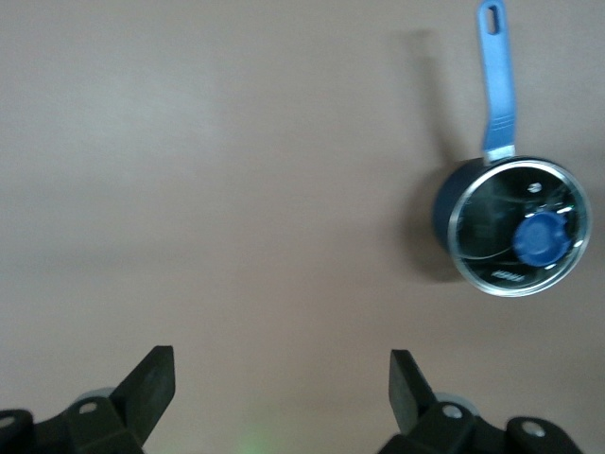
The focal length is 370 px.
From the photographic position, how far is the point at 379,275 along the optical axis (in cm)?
55.3

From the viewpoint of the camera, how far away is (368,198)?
0.52m

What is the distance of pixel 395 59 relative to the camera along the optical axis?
477mm

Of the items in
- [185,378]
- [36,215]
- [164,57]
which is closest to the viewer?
[164,57]

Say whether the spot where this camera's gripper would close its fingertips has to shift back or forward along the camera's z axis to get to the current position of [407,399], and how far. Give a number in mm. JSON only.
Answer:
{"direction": "back", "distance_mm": 40}

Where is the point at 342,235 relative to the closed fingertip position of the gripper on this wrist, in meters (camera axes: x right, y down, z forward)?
(0.065, -0.055, 0.374)

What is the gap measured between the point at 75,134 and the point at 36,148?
0.197 ft

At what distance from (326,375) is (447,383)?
0.20m

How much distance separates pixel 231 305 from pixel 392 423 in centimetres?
34.1

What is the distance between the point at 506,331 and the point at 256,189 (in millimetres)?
449

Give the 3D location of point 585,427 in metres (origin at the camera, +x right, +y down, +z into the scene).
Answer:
(0.476, 0.335, 0.620)

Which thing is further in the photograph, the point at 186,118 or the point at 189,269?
the point at 189,269

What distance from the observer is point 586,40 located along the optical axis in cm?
47.3

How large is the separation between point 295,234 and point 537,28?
417 millimetres

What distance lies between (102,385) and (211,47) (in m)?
0.55

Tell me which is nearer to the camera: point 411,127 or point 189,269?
point 411,127

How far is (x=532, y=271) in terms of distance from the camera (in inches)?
18.20

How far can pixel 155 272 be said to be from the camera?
55.2 cm

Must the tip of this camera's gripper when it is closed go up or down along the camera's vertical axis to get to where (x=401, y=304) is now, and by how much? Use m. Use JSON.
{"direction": "down", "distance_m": 0.050}

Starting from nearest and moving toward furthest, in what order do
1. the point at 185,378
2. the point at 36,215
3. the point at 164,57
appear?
the point at 164,57 < the point at 36,215 < the point at 185,378

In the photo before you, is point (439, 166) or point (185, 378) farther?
point (185, 378)

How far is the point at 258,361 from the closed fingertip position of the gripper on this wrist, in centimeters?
45.6

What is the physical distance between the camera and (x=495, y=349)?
1.918 feet

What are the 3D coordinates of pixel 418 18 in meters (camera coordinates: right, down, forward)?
(0.144, -0.272, 0.465)

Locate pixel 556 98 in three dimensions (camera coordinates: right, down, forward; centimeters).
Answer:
(33.9, -17.9, 49.1)

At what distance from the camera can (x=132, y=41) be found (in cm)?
47.0

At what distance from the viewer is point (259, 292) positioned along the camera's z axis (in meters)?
0.56
